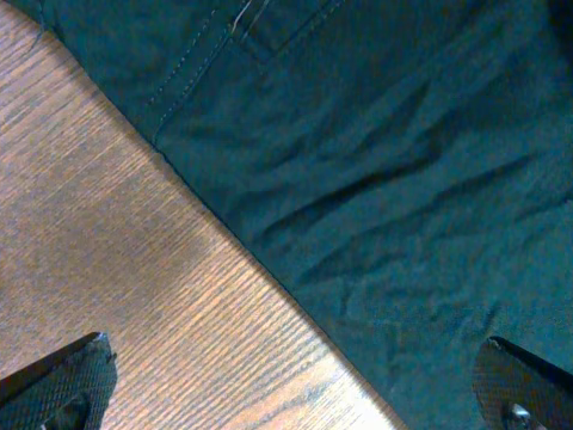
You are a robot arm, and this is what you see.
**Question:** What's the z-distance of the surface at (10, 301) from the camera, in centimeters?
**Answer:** 17.0 cm or so.

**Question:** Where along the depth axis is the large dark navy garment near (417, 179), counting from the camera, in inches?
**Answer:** 7.9 in or so.

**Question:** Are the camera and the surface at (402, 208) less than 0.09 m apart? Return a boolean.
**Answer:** False

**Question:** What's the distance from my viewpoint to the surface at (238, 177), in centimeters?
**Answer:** Looks like 18.8 cm.

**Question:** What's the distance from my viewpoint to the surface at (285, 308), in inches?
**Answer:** The depth is 7.3 in.

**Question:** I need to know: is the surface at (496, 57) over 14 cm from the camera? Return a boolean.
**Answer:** True

